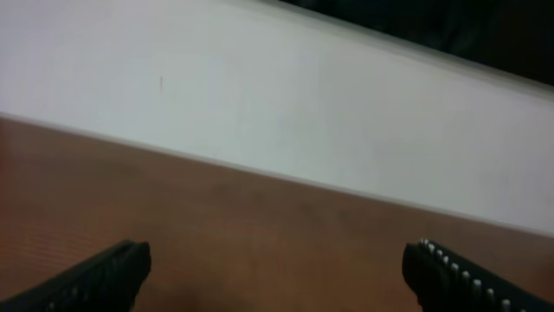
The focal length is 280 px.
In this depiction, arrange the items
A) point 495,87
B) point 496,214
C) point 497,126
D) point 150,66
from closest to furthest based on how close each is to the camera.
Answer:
point 150,66 < point 495,87 < point 497,126 < point 496,214

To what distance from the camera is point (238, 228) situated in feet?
1.734

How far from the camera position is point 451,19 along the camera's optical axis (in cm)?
56.6

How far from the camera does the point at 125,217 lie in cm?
47.9

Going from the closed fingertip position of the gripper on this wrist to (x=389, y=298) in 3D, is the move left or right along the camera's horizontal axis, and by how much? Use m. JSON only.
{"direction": "right", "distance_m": 0.194}

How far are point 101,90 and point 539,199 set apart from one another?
1.149 metres

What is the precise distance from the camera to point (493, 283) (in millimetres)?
65

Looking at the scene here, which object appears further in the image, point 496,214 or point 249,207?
point 496,214

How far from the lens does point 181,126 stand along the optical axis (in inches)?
25.05

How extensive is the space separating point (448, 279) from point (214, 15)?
569 mm

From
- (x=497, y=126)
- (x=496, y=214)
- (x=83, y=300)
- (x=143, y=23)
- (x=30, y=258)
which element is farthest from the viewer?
(x=496, y=214)

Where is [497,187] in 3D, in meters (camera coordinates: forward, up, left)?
(0.751, -0.084, -0.589)

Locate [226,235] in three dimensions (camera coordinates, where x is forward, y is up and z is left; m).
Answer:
(0.507, -0.142, 0.095)

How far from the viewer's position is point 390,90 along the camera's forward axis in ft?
2.008

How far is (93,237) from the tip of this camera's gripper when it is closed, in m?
0.451

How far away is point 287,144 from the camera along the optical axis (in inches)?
26.26

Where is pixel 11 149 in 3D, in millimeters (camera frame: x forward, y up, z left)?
(536, 13, 515)

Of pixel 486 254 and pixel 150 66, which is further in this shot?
pixel 486 254

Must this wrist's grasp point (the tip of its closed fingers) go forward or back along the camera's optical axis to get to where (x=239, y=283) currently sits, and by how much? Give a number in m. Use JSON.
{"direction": "forward", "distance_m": 0.338}

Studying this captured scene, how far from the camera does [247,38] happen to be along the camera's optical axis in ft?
1.809

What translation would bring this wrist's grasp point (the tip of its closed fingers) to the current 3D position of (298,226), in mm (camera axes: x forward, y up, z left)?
(482, -110, -40)

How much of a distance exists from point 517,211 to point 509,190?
0.308 feet

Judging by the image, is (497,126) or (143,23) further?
(497,126)

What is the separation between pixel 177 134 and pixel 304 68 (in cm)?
32.2

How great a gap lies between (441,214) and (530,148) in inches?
10.45

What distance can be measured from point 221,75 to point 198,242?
33.1 cm

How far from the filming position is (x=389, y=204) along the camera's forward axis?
73.7 cm
